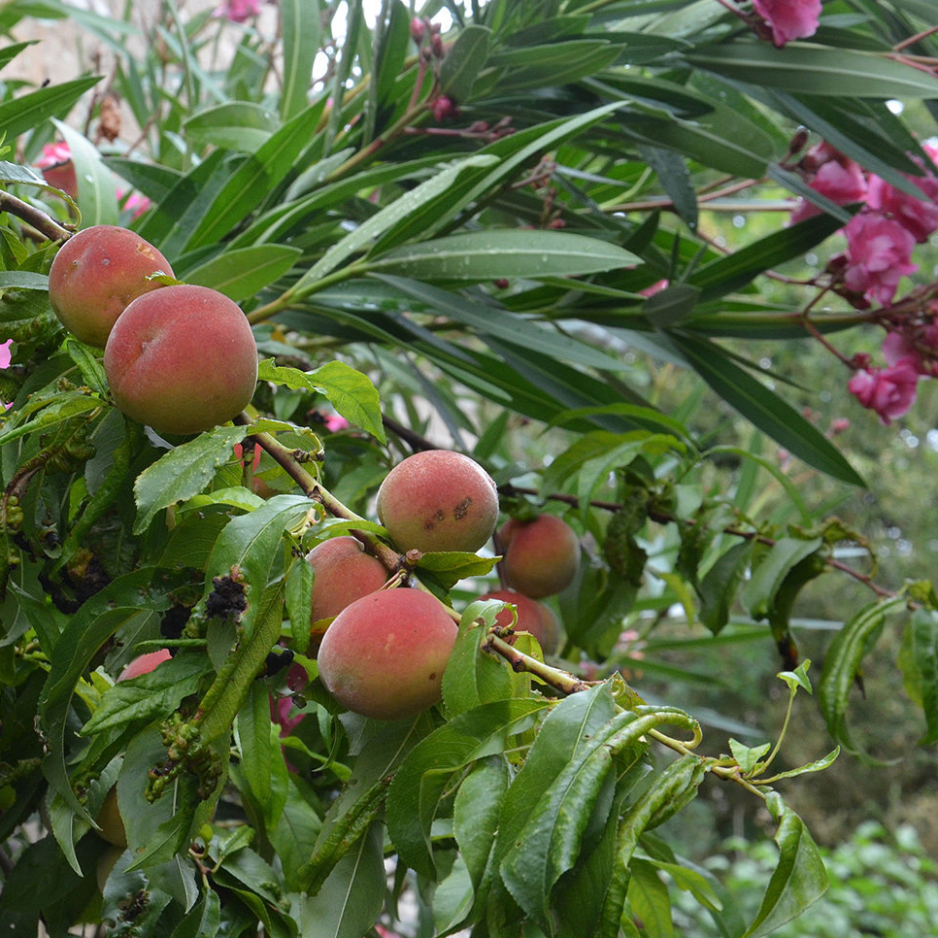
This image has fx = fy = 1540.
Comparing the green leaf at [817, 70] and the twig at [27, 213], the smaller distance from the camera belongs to the twig.
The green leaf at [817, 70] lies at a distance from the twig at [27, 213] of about 509 millimetres.
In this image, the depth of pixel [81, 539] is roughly 551 millimetres.
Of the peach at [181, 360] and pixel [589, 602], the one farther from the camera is pixel [589, 602].
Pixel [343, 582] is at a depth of 520 millimetres.
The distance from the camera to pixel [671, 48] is 888 millimetres.
